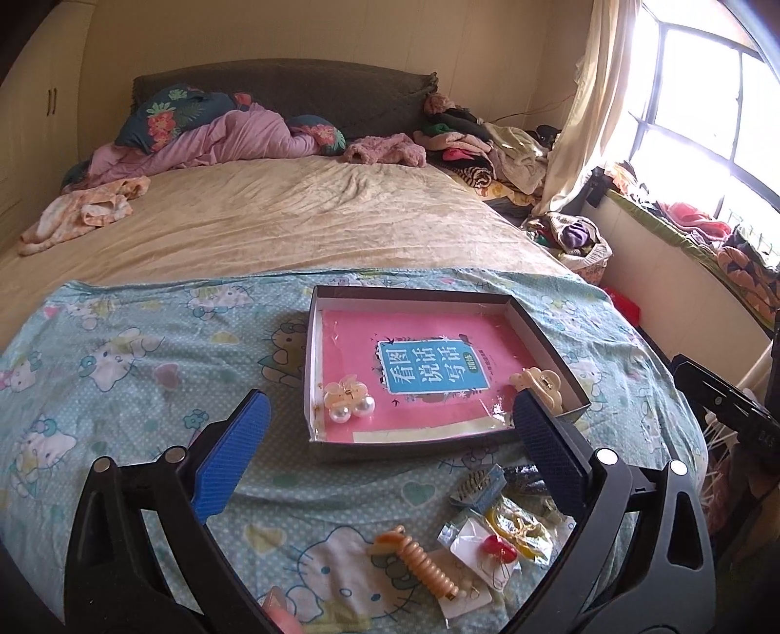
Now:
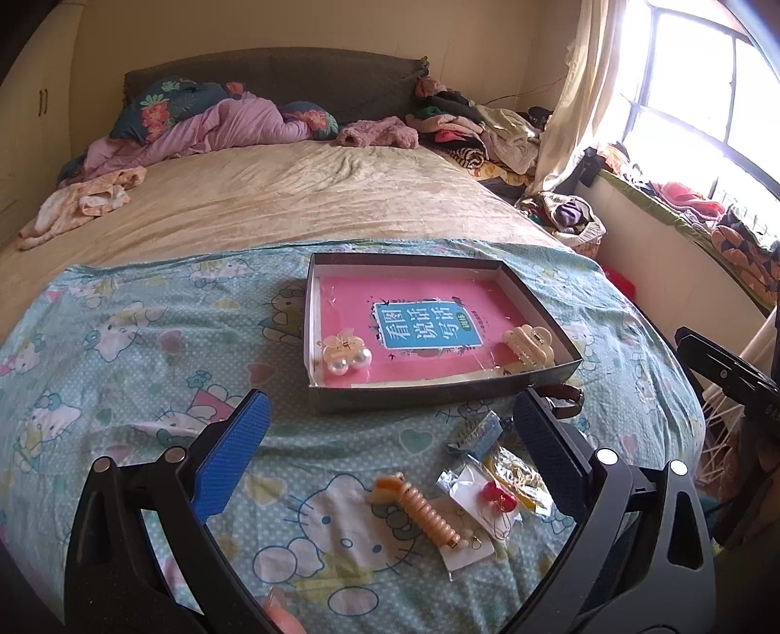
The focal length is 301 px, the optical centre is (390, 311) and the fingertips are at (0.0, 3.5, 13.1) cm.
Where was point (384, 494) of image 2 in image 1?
[384, 547]
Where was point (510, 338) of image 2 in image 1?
[517, 381]
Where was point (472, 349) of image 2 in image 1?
[478, 393]
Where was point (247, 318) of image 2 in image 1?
[246, 356]
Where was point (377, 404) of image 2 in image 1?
[379, 455]
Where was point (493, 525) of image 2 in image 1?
[492, 576]
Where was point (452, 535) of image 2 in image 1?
[451, 587]
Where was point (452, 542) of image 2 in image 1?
[451, 595]
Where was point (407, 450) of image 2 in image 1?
[409, 502]
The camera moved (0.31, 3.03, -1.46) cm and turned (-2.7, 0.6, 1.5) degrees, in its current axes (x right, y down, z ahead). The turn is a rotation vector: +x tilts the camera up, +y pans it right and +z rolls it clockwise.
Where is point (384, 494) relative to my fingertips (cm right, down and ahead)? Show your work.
Match in image 1: (384, 547)
Lens distortion: too large to triangulate
Depth ≈ 20.2 cm
Right of the camera ≈ -0.4 cm
Down from the camera ≈ 14.1 cm
From the fingertips = (right, down, depth) − fingertips = (-0.4, 14.1, 20.2) − (0.0, 3.5, 13.1) = (-0.4, 10.6, 7.1) cm
Would closing now pinch that exact spot? no
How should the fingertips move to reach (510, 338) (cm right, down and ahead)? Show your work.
Match in image 1: (517, 381)
Lens distortion: too large to triangulate
Depth ≈ 34.5 cm
Right of the camera ≈ 14.6 cm
Down from the camera ≈ 3.3 cm
From the fingertips = (right, down, depth) − fingertips = (14.6, 3.3, 34.5) − (0.0, 3.5, 13.1) = (14.6, -0.2, 21.4) cm
Would closing now pinch that exact spot? no
